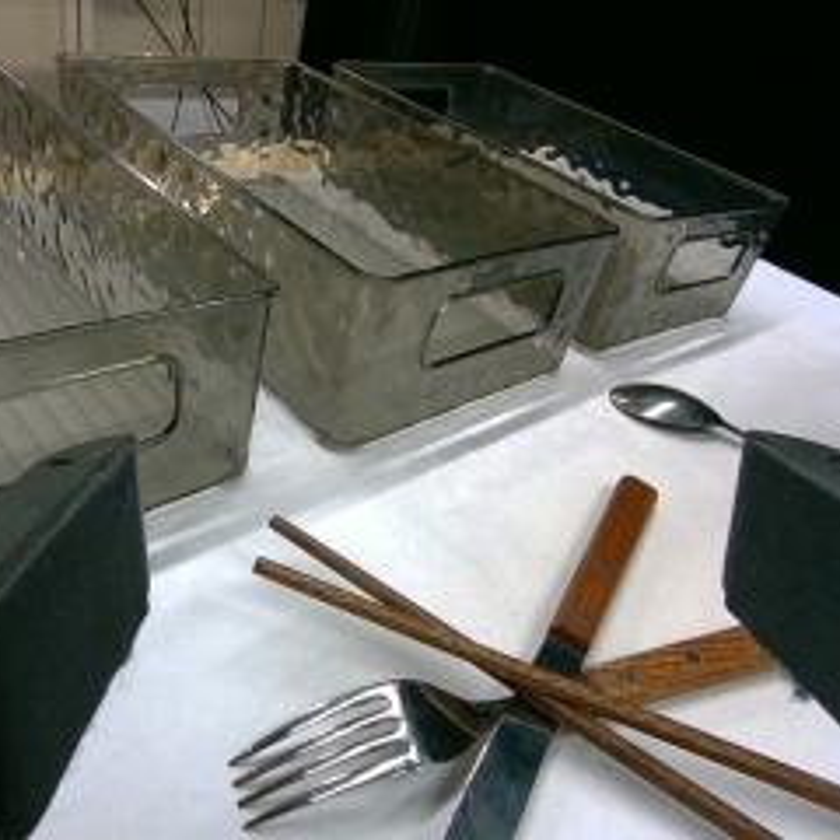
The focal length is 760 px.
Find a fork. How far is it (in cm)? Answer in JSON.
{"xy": [397, 726], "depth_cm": 18.9}
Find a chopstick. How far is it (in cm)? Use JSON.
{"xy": [397, 614], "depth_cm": 22.0}
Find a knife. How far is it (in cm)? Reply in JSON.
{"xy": [505, 775], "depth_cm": 19.3}
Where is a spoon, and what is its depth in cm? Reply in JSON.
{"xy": [663, 407], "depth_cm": 37.1}
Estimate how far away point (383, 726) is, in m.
0.190
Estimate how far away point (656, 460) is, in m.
0.338
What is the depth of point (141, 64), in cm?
43.0
